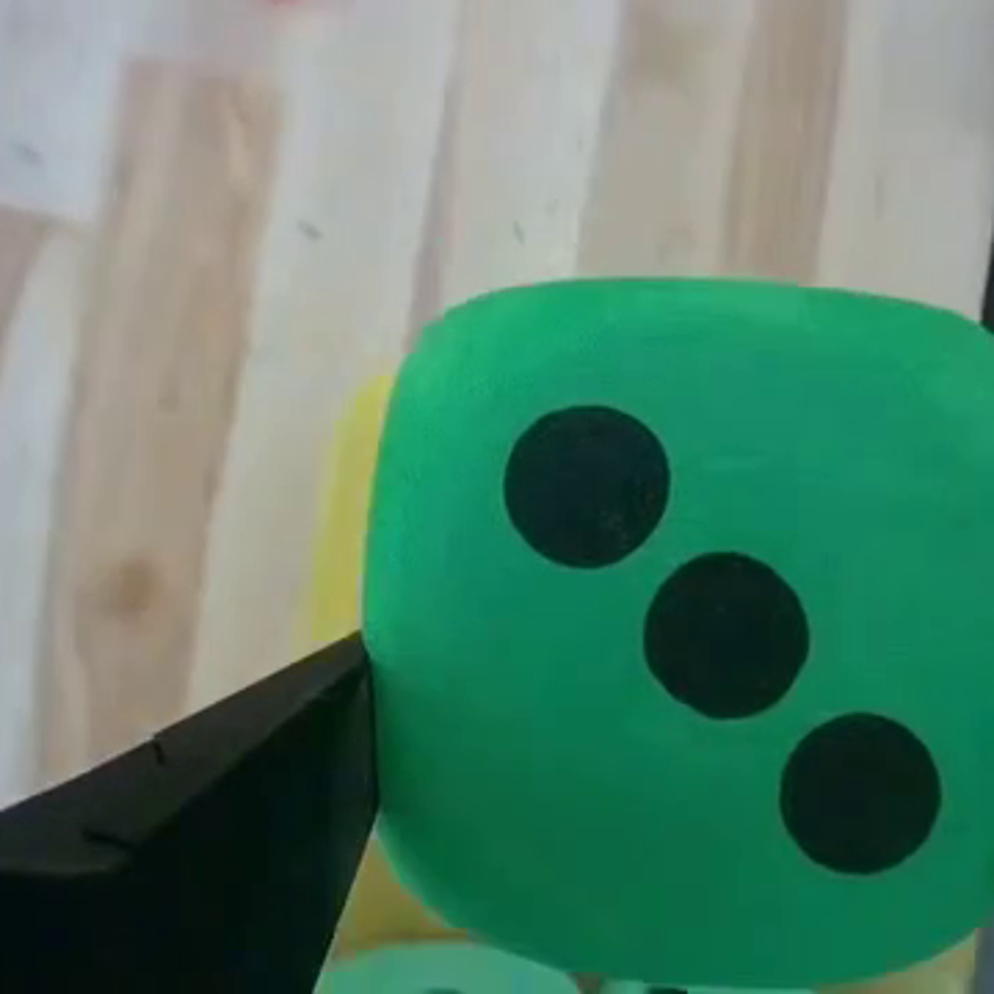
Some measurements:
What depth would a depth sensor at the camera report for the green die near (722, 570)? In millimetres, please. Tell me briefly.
92 mm, roughly.
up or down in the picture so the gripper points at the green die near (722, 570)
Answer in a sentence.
Nudge it up.
